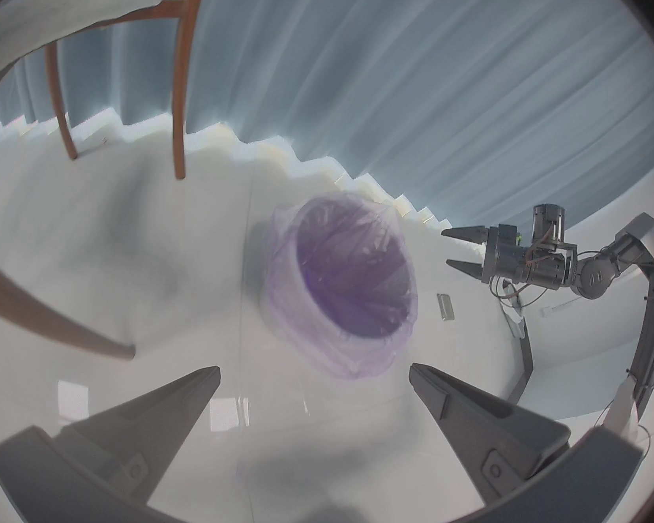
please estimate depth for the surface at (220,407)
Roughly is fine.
around 12 inches
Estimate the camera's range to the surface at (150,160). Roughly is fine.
around 16 inches
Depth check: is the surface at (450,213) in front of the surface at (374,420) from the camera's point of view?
no
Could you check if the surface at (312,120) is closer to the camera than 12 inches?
no
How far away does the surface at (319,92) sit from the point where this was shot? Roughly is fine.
around 19 inches
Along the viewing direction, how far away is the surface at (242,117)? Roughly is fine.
around 19 inches
